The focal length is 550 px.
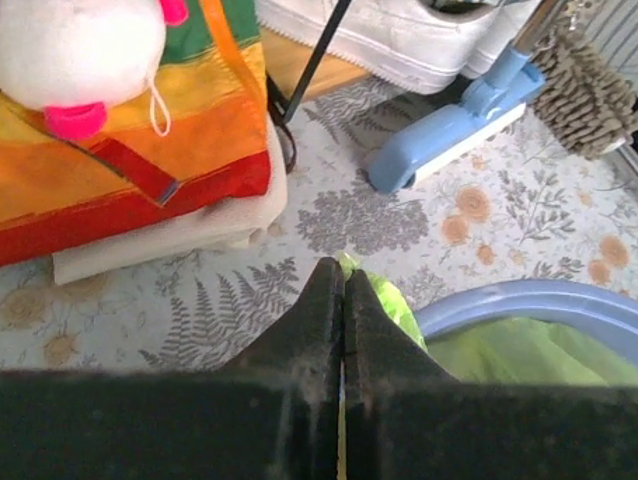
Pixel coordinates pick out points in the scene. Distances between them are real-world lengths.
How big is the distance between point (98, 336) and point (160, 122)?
0.163 m

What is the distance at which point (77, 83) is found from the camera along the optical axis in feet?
1.220

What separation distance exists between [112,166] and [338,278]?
30.6 centimetres

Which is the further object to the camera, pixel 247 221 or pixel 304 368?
pixel 247 221

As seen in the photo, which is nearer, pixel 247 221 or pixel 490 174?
pixel 247 221

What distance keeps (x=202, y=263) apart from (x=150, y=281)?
1.65 inches

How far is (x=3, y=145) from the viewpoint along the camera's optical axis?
370mm

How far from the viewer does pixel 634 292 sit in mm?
589

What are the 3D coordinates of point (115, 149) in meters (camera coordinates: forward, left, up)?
(0.398, 0.146, 0.065)

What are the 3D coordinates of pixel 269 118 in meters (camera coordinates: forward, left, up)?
(0.488, 0.044, 0.109)

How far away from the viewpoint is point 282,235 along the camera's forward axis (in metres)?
0.475

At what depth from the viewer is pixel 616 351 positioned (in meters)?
0.206

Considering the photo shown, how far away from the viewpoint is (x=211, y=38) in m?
0.479

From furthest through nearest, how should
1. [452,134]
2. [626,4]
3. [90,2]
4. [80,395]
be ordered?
[626,4] > [452,134] > [90,2] > [80,395]

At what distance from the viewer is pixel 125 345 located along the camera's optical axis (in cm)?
39.8

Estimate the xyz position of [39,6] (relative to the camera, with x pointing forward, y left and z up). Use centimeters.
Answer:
(35.6, 18.2, 15.2)

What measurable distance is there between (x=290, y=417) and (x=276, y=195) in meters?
0.408

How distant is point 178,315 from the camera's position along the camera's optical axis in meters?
0.419

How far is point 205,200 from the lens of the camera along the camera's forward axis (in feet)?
1.331

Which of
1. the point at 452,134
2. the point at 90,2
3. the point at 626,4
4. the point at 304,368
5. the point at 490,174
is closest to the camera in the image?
the point at 304,368

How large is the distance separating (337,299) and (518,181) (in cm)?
53.4

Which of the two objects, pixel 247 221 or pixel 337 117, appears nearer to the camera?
pixel 247 221

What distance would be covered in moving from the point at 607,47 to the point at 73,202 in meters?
0.709
